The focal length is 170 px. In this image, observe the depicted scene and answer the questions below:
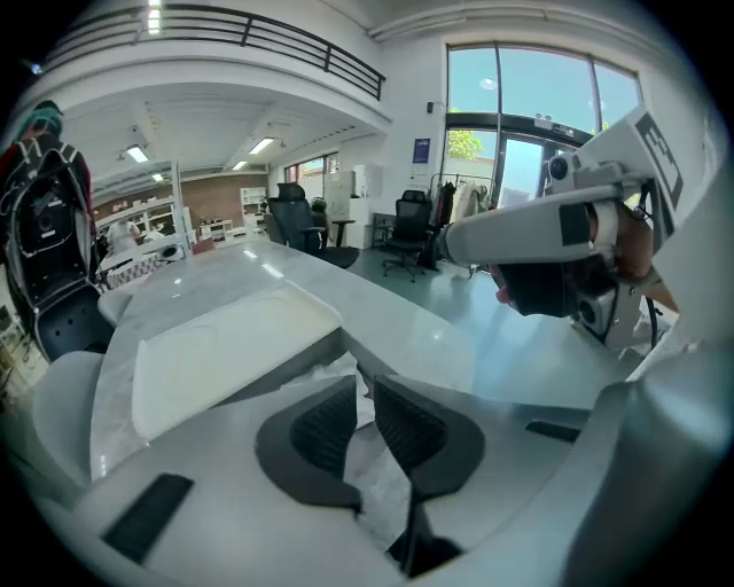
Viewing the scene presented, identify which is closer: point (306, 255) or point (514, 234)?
point (514, 234)

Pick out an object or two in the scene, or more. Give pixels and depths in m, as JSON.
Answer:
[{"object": "white lid", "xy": [219, 350], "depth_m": 0.153}]

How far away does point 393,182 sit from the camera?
9.816ft

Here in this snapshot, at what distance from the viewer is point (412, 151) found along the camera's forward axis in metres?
2.563

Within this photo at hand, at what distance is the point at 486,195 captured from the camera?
2.107 metres

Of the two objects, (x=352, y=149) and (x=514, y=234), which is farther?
(x=352, y=149)

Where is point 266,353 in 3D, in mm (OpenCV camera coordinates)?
(-106, 65, 162)

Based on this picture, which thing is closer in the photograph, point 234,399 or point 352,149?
point 234,399

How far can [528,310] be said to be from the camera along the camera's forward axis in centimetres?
10.0

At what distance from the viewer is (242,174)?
4005mm

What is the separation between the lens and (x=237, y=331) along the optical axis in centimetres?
18.1

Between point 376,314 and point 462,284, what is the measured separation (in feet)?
7.733

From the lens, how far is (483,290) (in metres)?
2.163

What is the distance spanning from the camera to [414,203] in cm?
229.5

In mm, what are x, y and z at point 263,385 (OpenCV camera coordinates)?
(-107, 97, 150)

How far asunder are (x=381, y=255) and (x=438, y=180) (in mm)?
1683

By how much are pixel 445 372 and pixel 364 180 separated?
3622 mm

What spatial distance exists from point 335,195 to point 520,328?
12.707 feet
